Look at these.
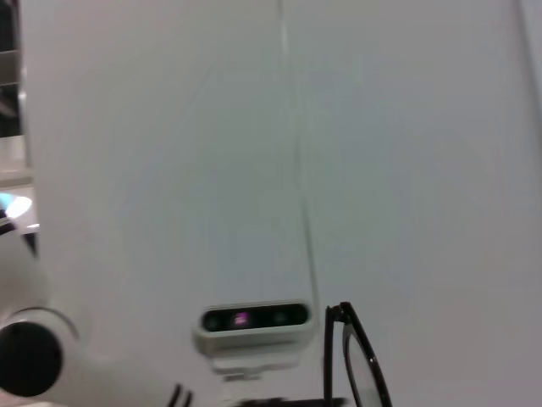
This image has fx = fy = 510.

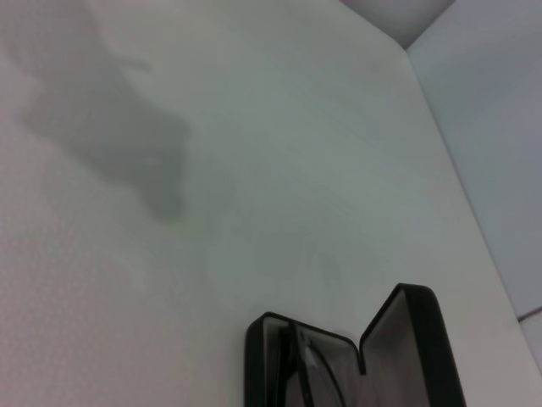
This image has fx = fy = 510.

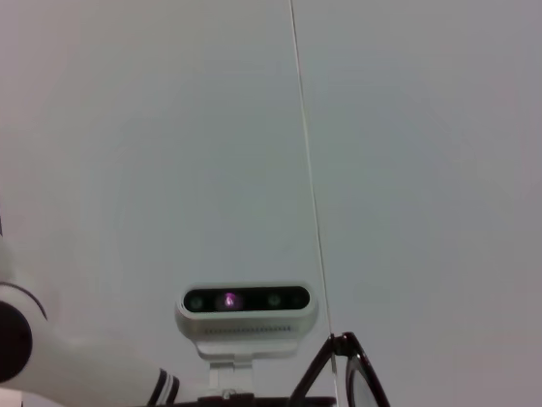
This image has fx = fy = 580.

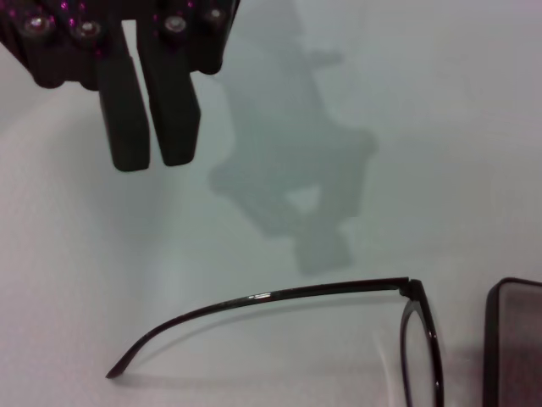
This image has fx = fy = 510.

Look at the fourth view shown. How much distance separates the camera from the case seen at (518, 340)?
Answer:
roughly 0.242 m
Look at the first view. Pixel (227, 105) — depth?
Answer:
roughly 0.763 m
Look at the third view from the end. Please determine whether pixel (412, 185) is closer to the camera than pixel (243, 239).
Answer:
no
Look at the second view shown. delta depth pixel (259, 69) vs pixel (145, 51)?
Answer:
roughly 0.077 m
